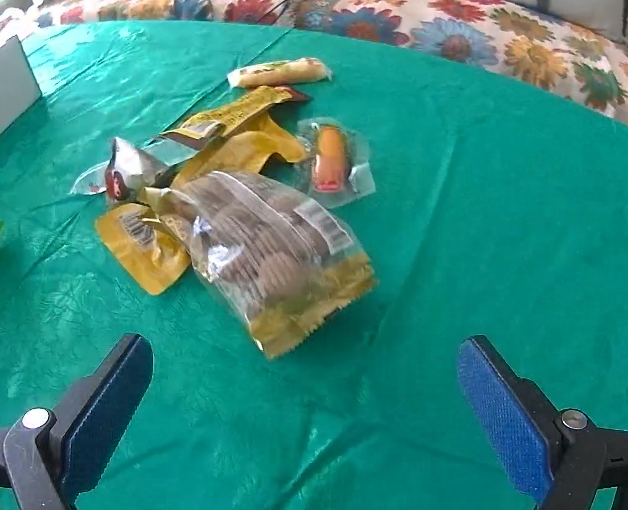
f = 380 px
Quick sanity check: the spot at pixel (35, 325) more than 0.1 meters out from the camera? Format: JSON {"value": true}
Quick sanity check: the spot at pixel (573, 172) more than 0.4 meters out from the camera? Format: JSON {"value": false}
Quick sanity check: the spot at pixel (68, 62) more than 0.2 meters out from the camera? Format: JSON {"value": true}
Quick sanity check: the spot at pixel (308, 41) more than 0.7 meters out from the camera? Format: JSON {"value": false}
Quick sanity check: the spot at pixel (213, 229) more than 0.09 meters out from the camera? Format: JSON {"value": true}
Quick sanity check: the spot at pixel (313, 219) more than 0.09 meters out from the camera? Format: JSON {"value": true}
